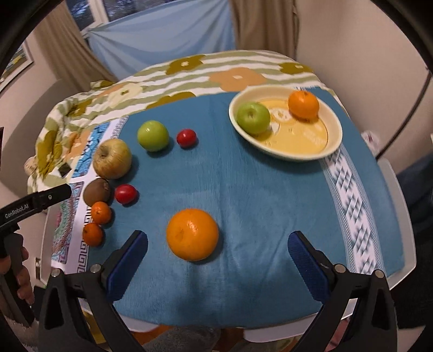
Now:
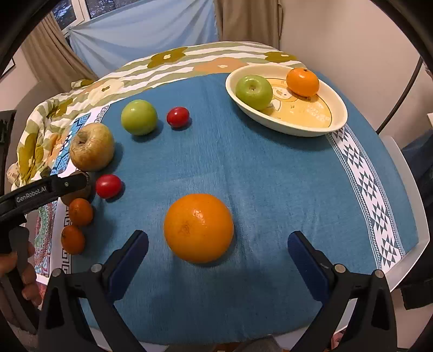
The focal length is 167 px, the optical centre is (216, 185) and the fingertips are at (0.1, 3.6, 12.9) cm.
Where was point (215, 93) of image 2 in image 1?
[221, 114]
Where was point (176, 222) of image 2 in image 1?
[174, 229]
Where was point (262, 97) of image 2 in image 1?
[258, 123]
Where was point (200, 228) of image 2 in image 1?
[191, 235]
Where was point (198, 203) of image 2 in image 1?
[192, 216]
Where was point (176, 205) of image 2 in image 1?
[176, 216]
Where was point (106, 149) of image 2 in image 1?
[125, 162]
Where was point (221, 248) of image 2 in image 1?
[207, 252]
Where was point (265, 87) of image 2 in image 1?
[262, 115]
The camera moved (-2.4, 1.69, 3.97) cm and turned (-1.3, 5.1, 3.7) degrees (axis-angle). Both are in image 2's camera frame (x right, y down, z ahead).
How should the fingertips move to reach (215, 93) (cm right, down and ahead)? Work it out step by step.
In image 1: (221, 114)
Lens distortion: too large to triangulate
Depth by eye ~ 26.1 cm
Right of the camera ~ -0.2 cm
Down from the camera ~ -16.1 cm
Offset = (right, down, depth) - fingertips = (-0.2, -16.1, 26.1) - (0.1, 3.6, 12.9) = (-0.3, -19.7, 13.2) cm
Between the fingers? no
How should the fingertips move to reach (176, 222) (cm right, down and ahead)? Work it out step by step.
In image 1: (174, 229)
Lens distortion: small
Corrected for the turn = (174, 229) rotated by (1.3, -5.1, -3.7) degrees = (161, 229)
Parallax in x = 161 - 176 = -15 px
Pixels from centre = 161 - 216 = -55 px
Depth = (focal length * move right - pixels from centre * move ahead) / parallax = (167 * (-2.4) - (-55) * 3.97) / (-15) = (-400.8 - (-218.35)) / (-15) = -182.45 / (-15) = 12.2 cm
Right of the camera ~ -3.1 cm
Down from the camera ~ 2.9 cm
Offset = (right, down, depth) - fingertips = (-3.1, 2.9, 12.2) - (0.1, 3.6, 12.9) = (-3.2, -0.7, -0.7) cm
Between the fingers? maybe
